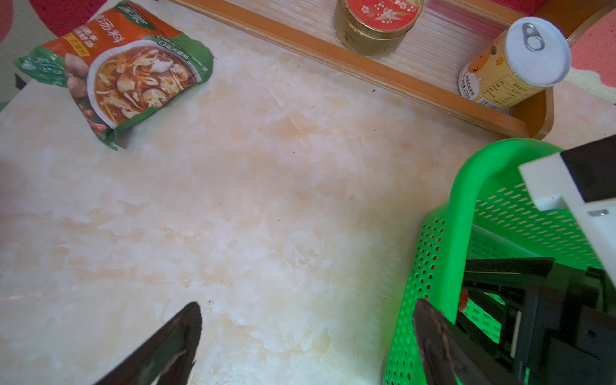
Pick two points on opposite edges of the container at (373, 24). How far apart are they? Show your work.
Real span ≈ 8.7 cm
Opposite edges: (335, 28), (410, 28)
Span in the image = 410 - 335 = 75 px
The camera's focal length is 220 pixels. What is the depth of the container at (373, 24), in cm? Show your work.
Distance from the camera = focal length × real span / span in the image = 220 × 8.7 / 75 = 25.5 cm
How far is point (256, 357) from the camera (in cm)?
18.9
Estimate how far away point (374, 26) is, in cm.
24.0
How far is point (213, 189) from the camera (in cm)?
21.8
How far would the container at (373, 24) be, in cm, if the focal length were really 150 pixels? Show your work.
Distance from the camera = focal length × real span / span in the image = 150 × 8.7 / 75 = 17.4 cm
